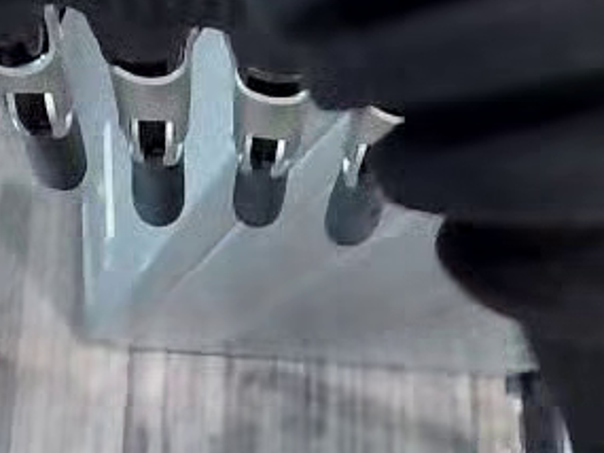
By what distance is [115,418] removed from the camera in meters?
0.572

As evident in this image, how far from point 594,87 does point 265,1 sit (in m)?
0.028

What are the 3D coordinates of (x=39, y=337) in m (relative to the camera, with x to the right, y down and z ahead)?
(-0.240, 0.101, 0.571)

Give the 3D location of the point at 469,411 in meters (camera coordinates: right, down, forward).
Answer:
(0.197, 0.218, 0.737)

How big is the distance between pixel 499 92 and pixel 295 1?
18mm

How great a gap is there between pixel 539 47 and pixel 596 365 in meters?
0.029

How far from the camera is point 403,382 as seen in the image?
2.342 ft

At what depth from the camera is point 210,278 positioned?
17.05 inches

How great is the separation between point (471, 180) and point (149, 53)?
0.261ft

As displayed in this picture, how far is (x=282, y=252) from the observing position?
15.23 inches

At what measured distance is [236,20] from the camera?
8.0cm

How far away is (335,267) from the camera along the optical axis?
0.415m

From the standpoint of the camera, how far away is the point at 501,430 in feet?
2.449

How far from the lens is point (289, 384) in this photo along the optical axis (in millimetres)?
655

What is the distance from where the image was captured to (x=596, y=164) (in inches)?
1.94

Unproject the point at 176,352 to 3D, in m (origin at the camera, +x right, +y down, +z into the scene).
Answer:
(-0.124, 0.125, 0.619)
